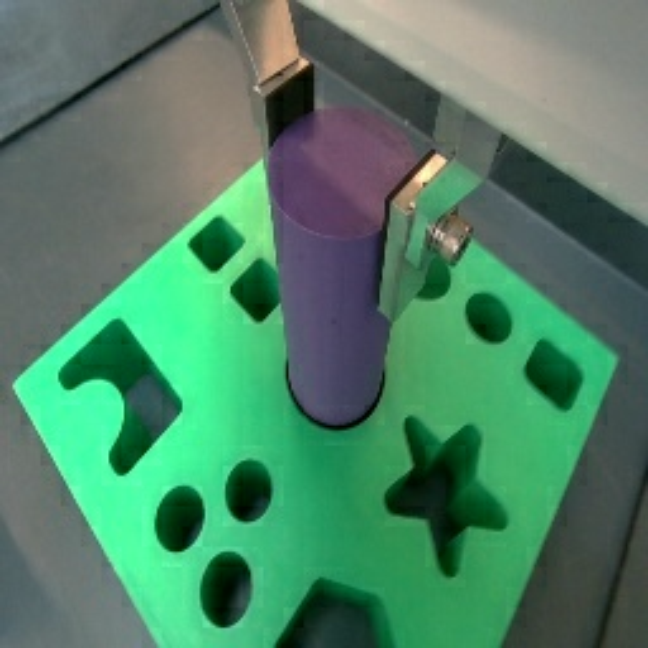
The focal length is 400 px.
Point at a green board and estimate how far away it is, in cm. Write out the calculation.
Location: (231, 517)
Opposite edges: (61, 339), (544, 536)
Size in the image = sqrt((544 - 61)**2 + (536 - 339)**2) = 522 px
Real size ~ 25.2 cm
Depth = focal length * real size / size in the image = 400 * 25.2 / 522 = 19.3 cm
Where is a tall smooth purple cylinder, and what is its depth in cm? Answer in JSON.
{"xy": [332, 173], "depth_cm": 12.3}
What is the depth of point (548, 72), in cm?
6.5
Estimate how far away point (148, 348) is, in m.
0.211
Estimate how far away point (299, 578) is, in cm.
16.7
